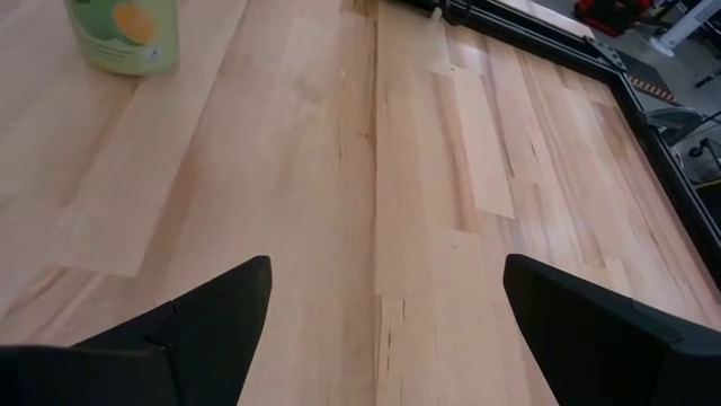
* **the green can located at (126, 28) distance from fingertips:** 241 millimeters.
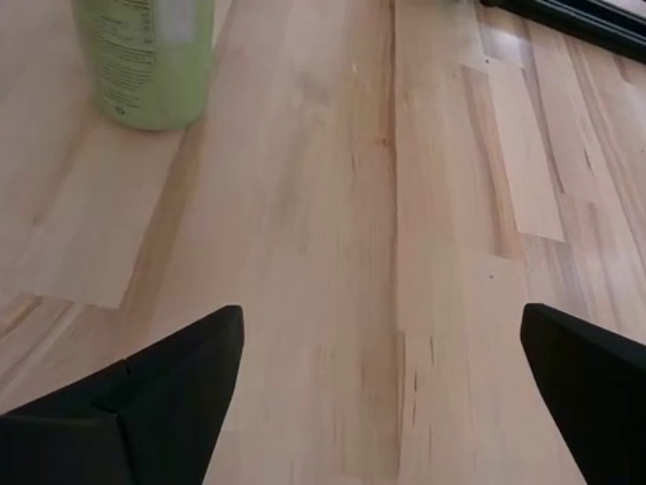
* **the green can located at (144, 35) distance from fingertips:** 186 millimeters.
